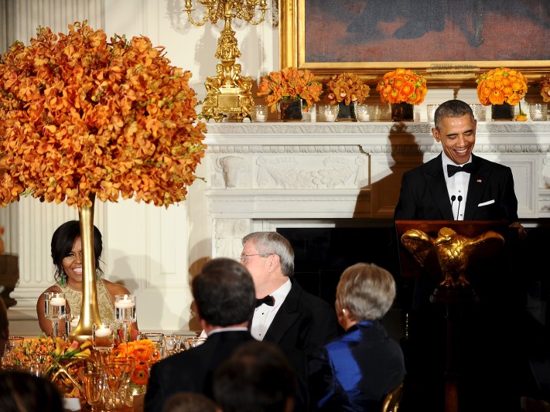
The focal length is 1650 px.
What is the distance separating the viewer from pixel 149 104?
5.76m

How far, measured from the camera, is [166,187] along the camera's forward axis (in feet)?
19.4

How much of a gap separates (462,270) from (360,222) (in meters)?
4.36

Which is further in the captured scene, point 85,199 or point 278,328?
point 278,328

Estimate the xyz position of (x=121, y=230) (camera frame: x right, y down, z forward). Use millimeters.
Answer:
(-1037, 168, 11181)

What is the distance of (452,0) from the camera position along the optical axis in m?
10.8

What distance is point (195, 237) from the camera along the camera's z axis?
443 inches

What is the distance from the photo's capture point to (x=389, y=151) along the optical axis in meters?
10.3

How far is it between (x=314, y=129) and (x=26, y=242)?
236 cm

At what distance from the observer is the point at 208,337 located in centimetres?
467

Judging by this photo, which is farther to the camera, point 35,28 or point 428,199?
point 35,28

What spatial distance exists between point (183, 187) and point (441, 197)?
116 inches

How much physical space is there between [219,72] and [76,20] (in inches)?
57.3

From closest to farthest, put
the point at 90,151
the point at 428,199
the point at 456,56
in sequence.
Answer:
the point at 90,151, the point at 428,199, the point at 456,56

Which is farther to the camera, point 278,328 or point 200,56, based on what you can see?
point 200,56

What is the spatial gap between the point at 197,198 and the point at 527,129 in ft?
7.87

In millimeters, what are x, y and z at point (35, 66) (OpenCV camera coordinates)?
(-846, -491, 5827)

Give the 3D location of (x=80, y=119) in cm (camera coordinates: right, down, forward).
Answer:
(-67, -30, 566)

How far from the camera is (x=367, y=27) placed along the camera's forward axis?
10.8 metres

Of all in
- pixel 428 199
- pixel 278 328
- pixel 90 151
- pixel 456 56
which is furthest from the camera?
pixel 456 56

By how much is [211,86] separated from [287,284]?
317 cm

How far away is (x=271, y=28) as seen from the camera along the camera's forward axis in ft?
36.5

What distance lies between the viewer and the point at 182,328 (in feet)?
36.8
